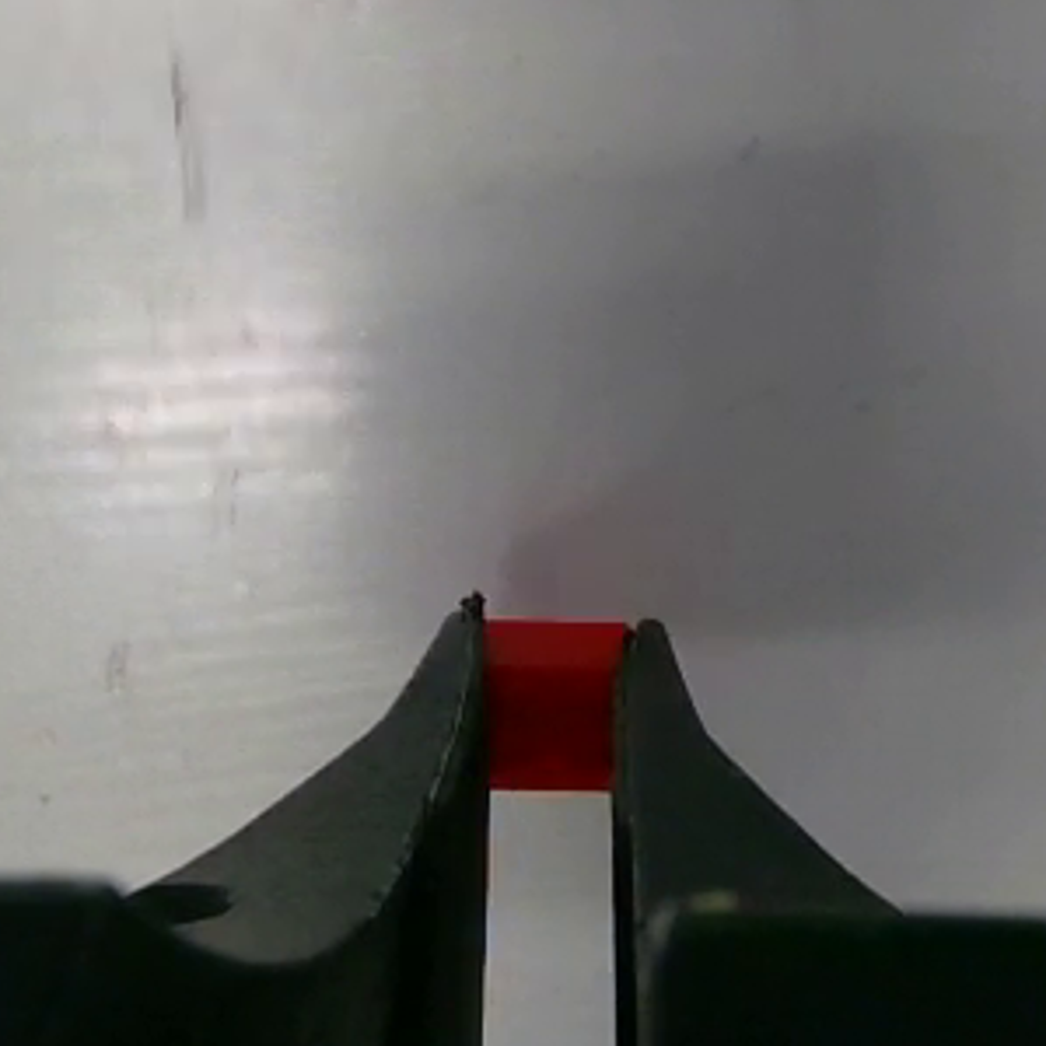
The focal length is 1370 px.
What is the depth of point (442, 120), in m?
0.14
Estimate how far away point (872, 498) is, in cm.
15.9
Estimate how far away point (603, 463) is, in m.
0.16
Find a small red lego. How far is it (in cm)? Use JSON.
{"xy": [550, 701], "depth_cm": 11.6}
